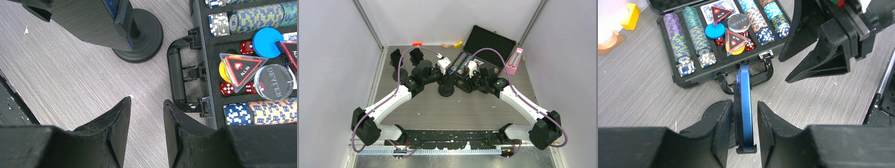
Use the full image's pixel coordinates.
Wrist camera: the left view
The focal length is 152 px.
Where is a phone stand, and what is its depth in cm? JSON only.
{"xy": [143, 38], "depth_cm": 29.9}
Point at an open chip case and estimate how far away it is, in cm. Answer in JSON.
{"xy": [199, 42], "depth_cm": 25.8}
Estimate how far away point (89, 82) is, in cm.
32.2
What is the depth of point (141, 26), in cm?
30.0
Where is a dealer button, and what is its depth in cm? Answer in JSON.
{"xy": [275, 82], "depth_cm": 23.5}
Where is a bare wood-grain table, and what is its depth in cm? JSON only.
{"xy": [63, 80], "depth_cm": 32.6}
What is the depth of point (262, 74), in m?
0.237
